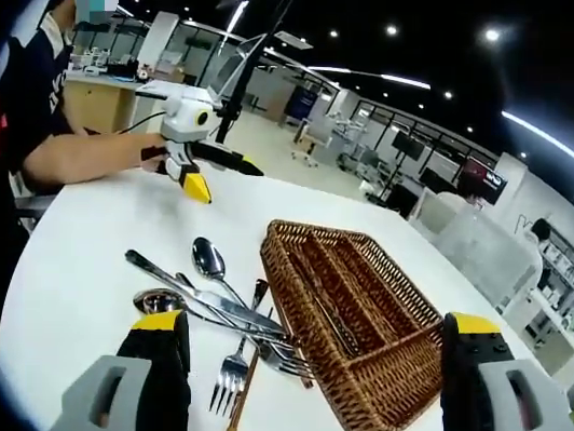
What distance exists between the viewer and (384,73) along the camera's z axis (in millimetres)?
4105

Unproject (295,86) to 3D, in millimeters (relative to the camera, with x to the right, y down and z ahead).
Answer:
(136, -3357, 5313)

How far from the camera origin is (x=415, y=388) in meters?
0.212

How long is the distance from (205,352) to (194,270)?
0.392ft

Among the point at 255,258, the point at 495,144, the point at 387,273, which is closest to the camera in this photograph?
the point at 255,258

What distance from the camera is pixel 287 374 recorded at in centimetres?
20.9

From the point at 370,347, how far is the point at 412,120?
234.30 inches

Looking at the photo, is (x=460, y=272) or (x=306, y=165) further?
(x=306, y=165)

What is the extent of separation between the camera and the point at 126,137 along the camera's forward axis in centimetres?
32.5

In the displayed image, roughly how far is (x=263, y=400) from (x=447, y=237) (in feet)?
3.469

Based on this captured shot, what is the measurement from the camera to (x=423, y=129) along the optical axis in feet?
15.081

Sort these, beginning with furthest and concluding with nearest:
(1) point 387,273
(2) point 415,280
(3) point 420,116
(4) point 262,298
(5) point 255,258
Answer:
(3) point 420,116
(2) point 415,280
(1) point 387,273
(5) point 255,258
(4) point 262,298

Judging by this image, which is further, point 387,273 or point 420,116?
point 420,116

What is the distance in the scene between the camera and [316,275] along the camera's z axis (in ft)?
1.214

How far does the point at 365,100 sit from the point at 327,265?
6.152 meters

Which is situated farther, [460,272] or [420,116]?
[420,116]

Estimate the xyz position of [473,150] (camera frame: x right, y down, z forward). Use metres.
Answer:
(4.259, -1.523, 3.832)

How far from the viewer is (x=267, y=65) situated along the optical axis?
16.537 feet

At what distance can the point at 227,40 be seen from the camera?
4.244 metres

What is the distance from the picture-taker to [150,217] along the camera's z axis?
33.1 centimetres

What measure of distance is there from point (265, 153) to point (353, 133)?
105.63 inches

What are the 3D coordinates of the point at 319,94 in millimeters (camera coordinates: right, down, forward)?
(774, -3091, 5215)

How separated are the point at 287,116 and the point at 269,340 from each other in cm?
598.5
